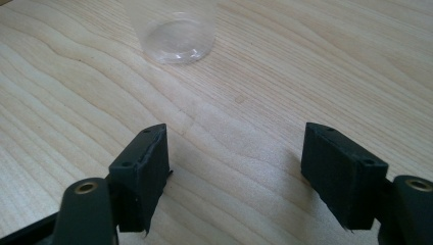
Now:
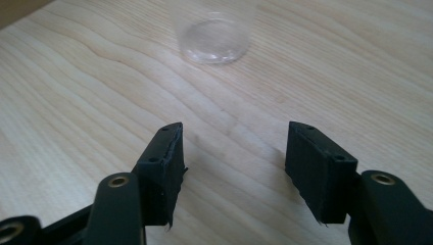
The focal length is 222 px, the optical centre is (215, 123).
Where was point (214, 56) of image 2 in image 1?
[177, 56]
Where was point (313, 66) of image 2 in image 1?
[275, 67]
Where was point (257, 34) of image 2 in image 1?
[223, 35]
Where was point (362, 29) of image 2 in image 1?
[326, 31]
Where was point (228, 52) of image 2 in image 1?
[191, 52]
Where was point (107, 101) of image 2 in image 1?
[62, 101]
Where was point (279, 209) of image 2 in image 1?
[229, 211]
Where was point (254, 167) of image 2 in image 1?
[207, 168]
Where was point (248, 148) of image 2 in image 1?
[203, 149]
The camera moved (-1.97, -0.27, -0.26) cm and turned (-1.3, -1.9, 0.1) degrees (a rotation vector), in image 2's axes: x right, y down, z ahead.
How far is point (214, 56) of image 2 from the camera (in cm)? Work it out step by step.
Match in image 1: (177, 56)
Lens distortion: small
Corrected for the turn = (177, 56) rotated by (1.3, 1.9, -0.1) degrees = (184, 51)
Parallax in x = 184 − 214 = -30 px
Pixels from centre = 184 − 215 = -31 px
Depth = (focal length × move right − pixels from centre × move ahead) / parallax = (222 × (-1.97) − (-31) × (-0.26)) / (-30) = (-437.34 − 8.06) / (-30) = -445.4 / (-30) = 14.8 cm
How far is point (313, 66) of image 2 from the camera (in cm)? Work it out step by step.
Match in image 1: (275, 67)
Lens distortion: small
Corrected for the turn = (275, 67) rotated by (1.3, 1.9, -0.1) degrees = (283, 61)
Parallax in x = 283 − 313 = -30 px
Pixels from centre = 283 − 215 = 68 px
Depth = (focal length × move right − pixels from centre × move ahead) / parallax = (222 × (-1.97) − 68 × (-0.26)) / (-30) = (-437.34 − (-17.68)) / (-30) = -419.66 / (-30) = 14.0 cm
